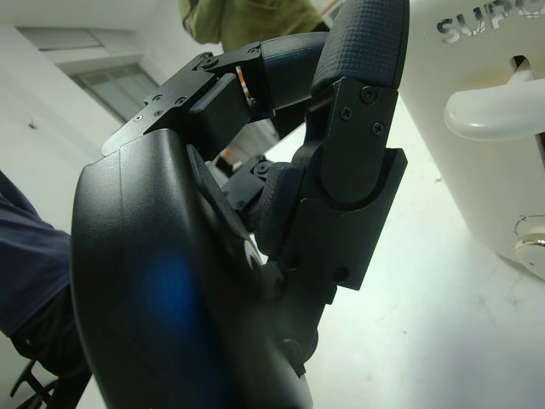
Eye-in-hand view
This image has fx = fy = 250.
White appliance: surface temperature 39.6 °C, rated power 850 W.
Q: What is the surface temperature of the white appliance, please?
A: 39.6 °C
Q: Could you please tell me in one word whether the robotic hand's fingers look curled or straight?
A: Curled
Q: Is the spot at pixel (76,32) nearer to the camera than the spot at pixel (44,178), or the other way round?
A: The spot at pixel (44,178) is closer.
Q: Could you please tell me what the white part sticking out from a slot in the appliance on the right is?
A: A lever
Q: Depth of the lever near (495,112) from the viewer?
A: I'd say 6.5 centimetres.
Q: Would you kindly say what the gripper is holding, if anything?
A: The gripper does not appear to be holding anything.
